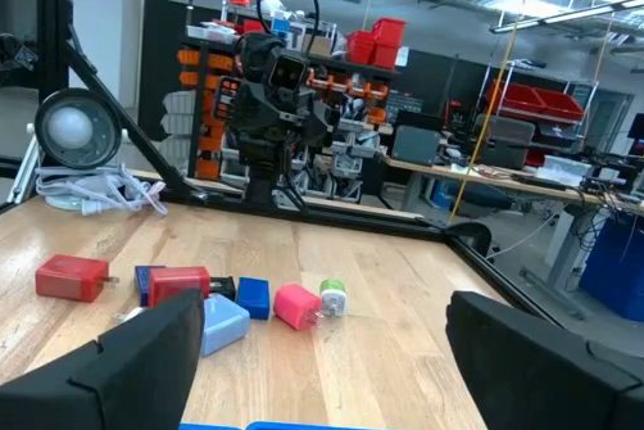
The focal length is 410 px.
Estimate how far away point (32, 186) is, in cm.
65.1
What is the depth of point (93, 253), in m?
0.514
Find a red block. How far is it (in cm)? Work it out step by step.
Position in the image: (71, 276)
Endpoints: (69, 298), (74, 257)
Size in the image = √((74 − 69)² + (298 − 257)²) = 41 px
Actual size ≈ 4.4 cm
Depth = focal length × actual size ÷ size in the image = 410 × 4.4 ÷ 41 = 44.0 cm
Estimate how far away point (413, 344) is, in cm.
44.3
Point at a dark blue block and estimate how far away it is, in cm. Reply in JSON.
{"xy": [253, 288], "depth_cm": 46.4}
